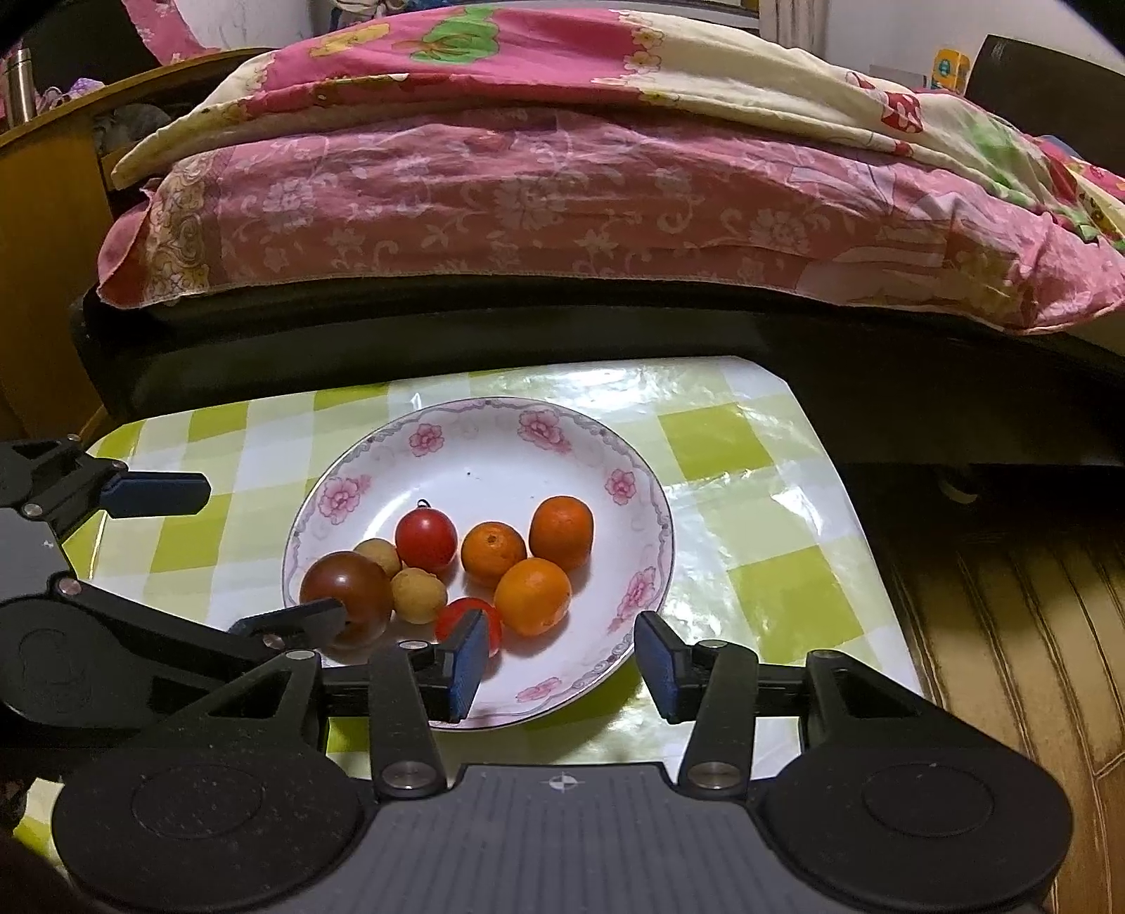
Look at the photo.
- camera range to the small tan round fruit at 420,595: 21.4 cm.
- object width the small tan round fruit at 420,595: 2.4 cm.
